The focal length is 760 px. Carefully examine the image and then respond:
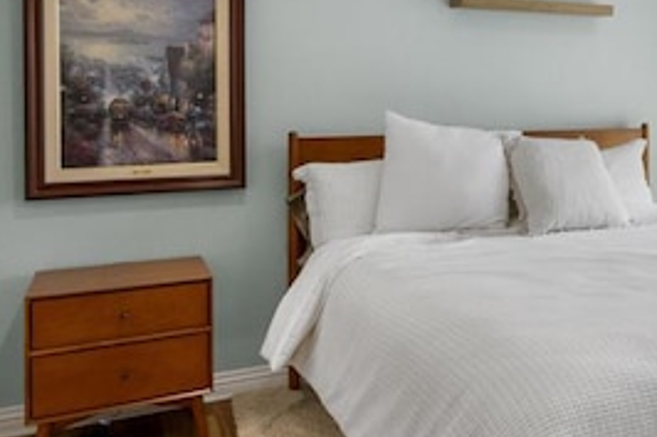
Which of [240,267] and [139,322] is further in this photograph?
[240,267]

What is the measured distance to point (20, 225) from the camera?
349 centimetres

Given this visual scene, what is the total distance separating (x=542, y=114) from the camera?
3991mm

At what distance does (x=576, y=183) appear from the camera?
3.25 meters

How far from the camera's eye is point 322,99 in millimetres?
3699

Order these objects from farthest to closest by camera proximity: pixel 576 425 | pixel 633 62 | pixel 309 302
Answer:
pixel 633 62
pixel 309 302
pixel 576 425

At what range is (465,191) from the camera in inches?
128

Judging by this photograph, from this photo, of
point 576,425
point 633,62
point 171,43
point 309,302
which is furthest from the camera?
point 633,62

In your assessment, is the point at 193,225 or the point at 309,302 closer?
the point at 309,302

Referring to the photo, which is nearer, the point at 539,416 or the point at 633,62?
the point at 539,416

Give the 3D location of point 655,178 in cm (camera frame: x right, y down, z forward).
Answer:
(196, -22, 425)

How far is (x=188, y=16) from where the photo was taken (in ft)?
11.4

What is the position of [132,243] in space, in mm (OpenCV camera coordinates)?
(-801, 87, 3590)

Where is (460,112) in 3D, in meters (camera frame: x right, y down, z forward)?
(0.69, -0.55, 3.87)

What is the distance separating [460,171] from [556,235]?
1.65 ft

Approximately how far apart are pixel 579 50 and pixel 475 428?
9.57 ft

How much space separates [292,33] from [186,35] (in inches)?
18.5

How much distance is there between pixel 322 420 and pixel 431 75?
1707 mm

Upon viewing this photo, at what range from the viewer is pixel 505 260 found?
266 cm

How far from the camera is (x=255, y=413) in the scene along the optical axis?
139 inches

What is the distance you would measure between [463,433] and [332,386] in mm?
915

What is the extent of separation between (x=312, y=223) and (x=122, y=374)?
901 mm

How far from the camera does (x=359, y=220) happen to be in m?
3.36
